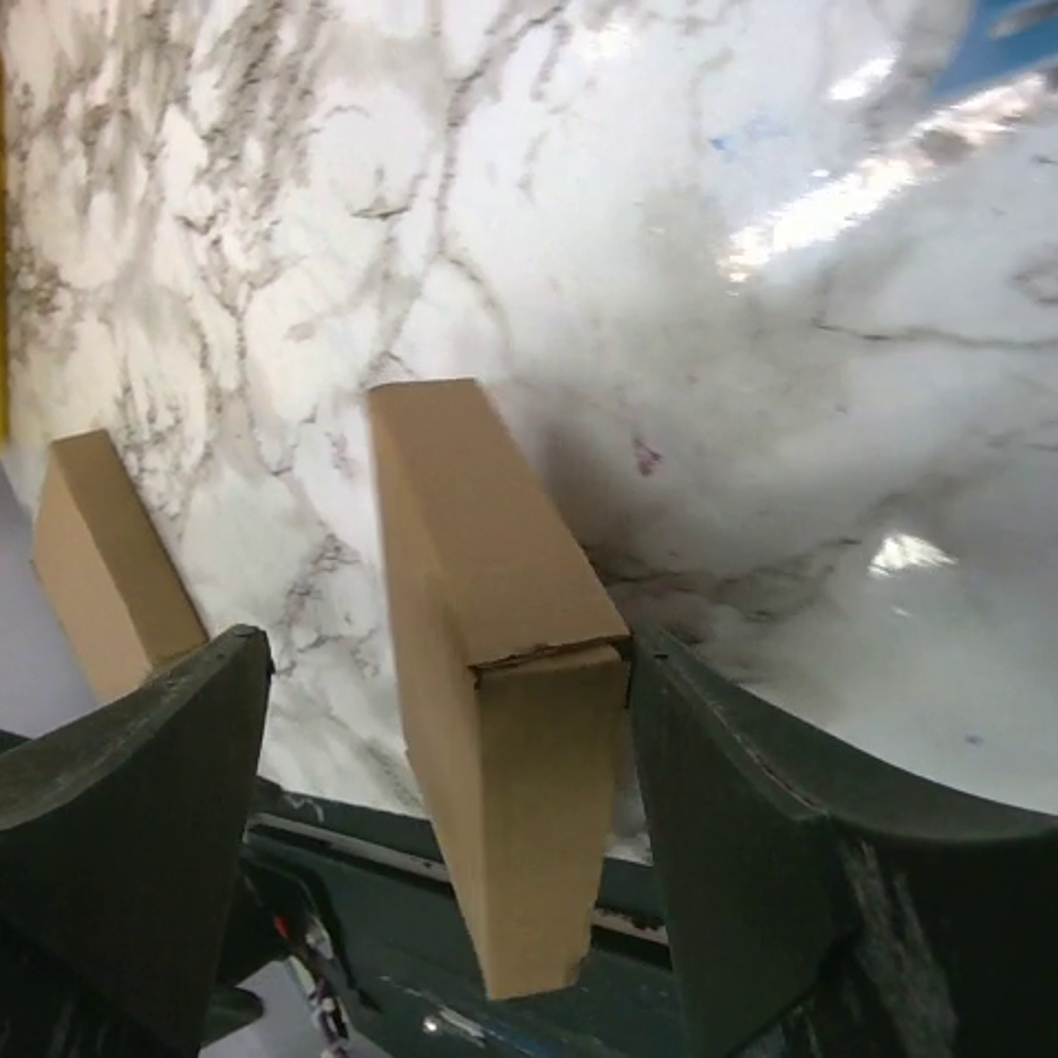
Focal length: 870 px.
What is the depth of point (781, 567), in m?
0.171
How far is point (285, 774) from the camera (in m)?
0.453
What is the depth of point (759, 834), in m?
0.079
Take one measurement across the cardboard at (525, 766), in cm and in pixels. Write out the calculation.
Physical size ~ 14.3 cm
Endpoints: (481, 390), (551, 987)
Size in pixels = sqrt((551 - 481)**2 + (987 - 390)**2) = 601 px
